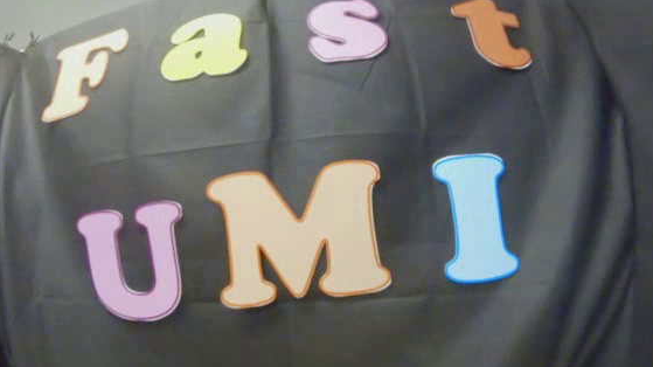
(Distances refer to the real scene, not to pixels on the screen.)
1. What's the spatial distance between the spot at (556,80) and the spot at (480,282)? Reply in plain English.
Somewhere around 63.6cm.
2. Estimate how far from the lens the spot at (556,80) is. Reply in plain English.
Approximately 84.2cm.
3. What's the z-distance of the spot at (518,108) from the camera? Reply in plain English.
Roughly 83.4cm from the viewpoint.
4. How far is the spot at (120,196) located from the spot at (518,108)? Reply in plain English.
~97.8cm
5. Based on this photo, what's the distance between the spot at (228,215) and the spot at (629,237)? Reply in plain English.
Estimated: 94.6cm.
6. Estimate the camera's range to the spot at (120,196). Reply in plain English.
I'd say 83.2cm.
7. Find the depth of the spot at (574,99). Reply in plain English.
81.4cm or so.
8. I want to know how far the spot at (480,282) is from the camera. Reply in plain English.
Roughly 73.4cm.
